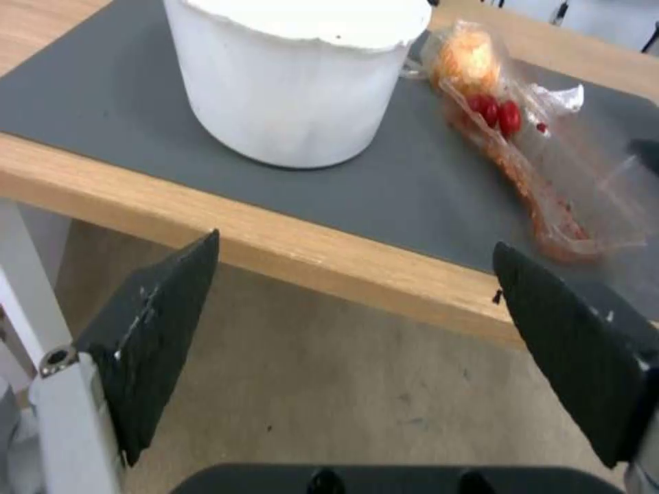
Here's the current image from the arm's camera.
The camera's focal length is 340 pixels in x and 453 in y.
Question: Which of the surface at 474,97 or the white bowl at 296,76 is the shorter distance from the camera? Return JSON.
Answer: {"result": "white bowl at 296,76"}

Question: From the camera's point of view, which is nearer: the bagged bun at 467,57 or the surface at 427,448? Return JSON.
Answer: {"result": "bagged bun at 467,57"}

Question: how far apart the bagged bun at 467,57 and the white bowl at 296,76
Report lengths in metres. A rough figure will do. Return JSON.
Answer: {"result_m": 0.25}

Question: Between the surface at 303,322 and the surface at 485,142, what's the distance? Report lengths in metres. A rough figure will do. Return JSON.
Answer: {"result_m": 0.82}

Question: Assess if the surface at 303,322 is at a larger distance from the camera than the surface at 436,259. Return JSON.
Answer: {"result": true}

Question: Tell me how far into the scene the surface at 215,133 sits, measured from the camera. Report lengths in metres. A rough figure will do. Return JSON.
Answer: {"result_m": 0.27}

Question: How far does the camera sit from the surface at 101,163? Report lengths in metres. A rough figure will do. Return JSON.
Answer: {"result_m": 0.24}

